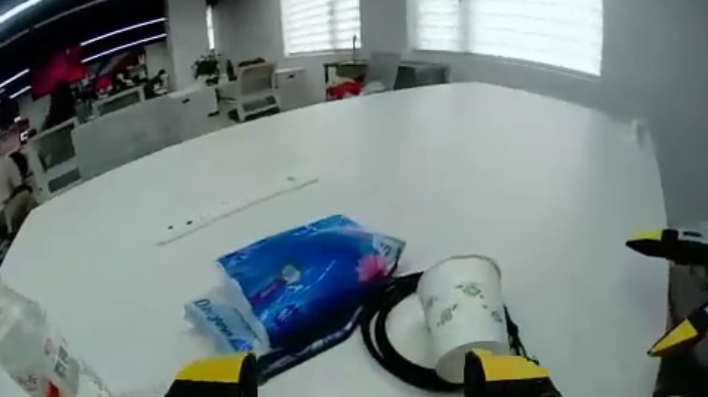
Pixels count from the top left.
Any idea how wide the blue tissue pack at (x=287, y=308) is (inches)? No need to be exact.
4
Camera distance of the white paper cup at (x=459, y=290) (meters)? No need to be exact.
0.22
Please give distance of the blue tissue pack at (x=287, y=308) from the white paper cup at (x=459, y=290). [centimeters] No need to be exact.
14
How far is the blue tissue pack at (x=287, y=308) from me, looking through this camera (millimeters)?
236
